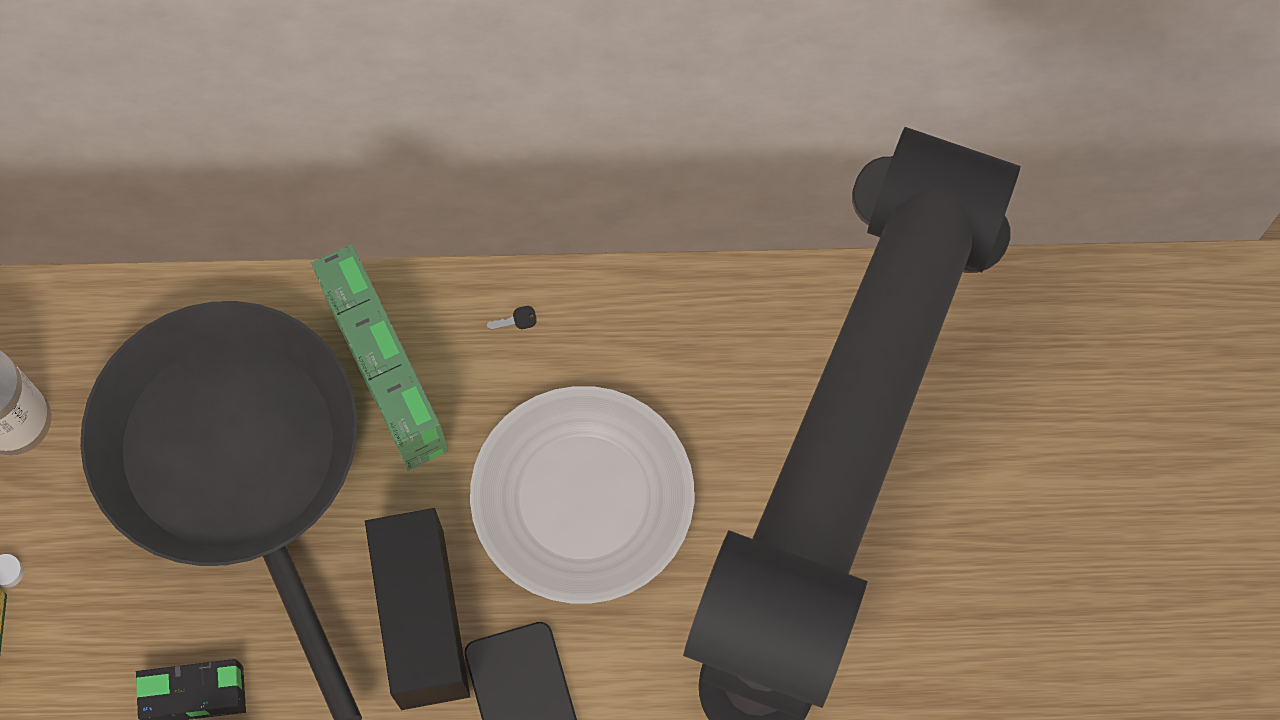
From the lens, the key near (516, 319) is about 6.1 feet away.
Of the spot at (1171, 536) and the spot at (926, 154), the camera is closer to the spot at (926, 154).
Along the camera's viewing axis, the box near (191, 691) is 5.7 feet out.
